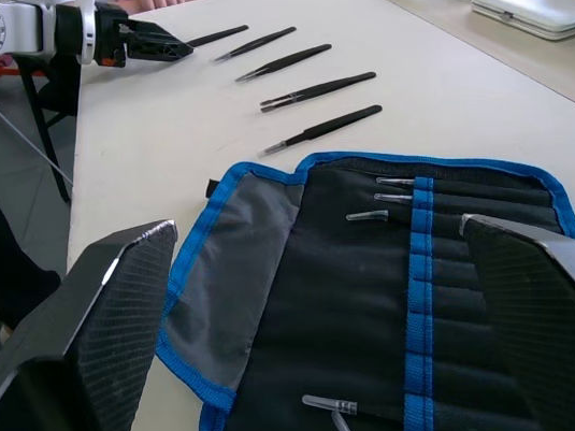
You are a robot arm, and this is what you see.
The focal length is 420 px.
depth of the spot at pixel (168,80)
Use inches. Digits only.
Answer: 17.8
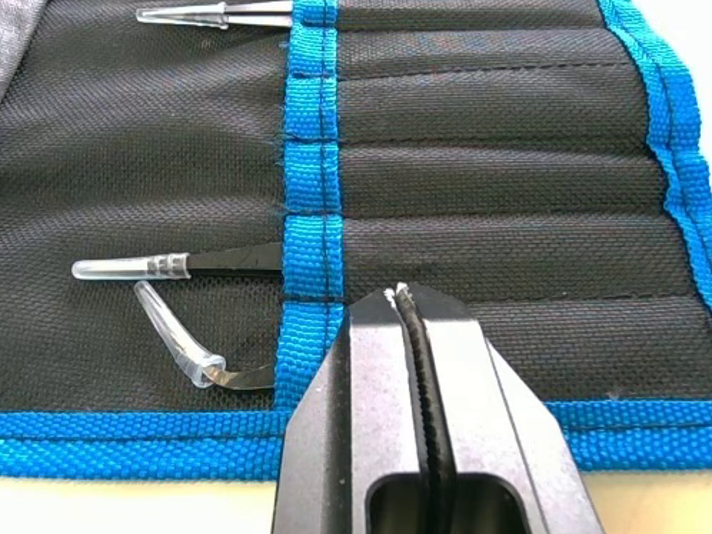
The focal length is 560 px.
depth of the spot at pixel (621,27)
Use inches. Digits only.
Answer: 5.3
